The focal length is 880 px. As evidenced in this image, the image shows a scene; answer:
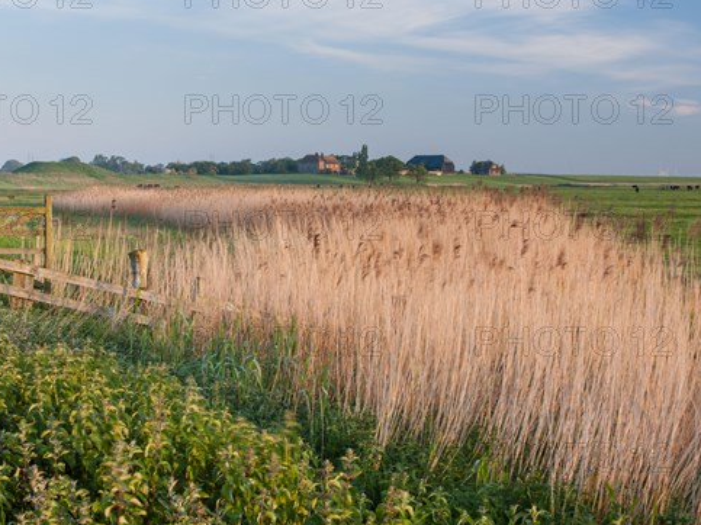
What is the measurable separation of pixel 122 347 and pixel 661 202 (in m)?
36.5

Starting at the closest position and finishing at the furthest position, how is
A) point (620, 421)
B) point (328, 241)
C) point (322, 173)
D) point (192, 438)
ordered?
point (192, 438) → point (620, 421) → point (328, 241) → point (322, 173)

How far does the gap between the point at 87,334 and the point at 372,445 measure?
555cm

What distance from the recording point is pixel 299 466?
4.67m

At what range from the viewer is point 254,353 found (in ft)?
26.9

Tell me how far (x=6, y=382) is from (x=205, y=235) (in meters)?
14.1

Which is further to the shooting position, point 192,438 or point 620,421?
point 620,421

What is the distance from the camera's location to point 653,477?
5787mm

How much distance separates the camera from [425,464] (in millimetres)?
5939

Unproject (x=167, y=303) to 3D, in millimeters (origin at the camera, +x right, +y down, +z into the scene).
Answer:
(-2070, 468, 9962)

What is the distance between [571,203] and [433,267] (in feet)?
30.4

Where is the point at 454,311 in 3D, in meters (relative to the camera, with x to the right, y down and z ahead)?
(0.87, 0.41, 7.44)

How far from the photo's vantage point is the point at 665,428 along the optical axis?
19.5ft

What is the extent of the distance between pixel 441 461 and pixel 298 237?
5471 mm

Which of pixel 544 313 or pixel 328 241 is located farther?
pixel 328 241

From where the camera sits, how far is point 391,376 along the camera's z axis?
651 centimetres

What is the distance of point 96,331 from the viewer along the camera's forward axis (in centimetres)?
1010

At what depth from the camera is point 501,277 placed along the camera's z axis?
872 centimetres

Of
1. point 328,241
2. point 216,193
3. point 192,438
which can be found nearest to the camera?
point 192,438

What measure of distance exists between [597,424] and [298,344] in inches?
110

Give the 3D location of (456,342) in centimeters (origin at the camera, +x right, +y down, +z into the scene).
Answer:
(86, 65, 721)

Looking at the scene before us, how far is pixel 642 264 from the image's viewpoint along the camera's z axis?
35.2 ft

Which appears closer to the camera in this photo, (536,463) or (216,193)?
(536,463)
